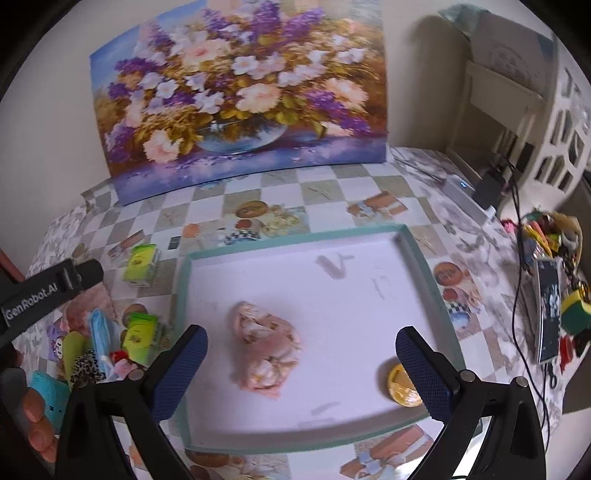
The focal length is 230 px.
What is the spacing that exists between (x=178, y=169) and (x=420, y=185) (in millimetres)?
480

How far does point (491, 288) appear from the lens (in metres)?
0.254

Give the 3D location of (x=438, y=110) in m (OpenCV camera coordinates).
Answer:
(0.360, -0.388, 0.410)

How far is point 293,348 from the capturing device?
0.684ft

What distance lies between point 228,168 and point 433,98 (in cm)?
52.5

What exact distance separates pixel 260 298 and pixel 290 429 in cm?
15.5

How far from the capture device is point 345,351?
227 mm

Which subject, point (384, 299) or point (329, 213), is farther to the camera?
point (329, 213)

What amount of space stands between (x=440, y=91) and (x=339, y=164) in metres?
0.363

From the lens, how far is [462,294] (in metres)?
0.255

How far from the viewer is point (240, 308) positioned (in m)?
0.238

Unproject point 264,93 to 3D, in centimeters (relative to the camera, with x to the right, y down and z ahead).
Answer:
(-6.2, -29.5, 31.9)

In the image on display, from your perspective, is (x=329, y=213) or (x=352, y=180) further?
(x=352, y=180)

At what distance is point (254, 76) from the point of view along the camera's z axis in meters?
0.296

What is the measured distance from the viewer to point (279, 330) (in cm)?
21.7

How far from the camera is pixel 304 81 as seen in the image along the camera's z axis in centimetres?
31.2

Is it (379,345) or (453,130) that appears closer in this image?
(379,345)

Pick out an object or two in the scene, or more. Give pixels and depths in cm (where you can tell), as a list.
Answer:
- phone [548,312]
- crumpled pink cloth [268,349]: 19.9 cm
- teal case [48,401]
- round gold pouch [400,384]: 18.6 cm
